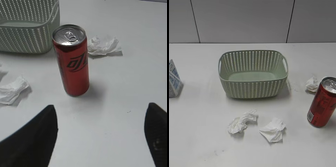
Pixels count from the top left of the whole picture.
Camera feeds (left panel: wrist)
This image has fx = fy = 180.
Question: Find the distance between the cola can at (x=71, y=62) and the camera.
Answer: It's about 30.0 cm away.

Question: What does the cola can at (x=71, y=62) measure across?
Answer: That'd be about 5.4 cm.

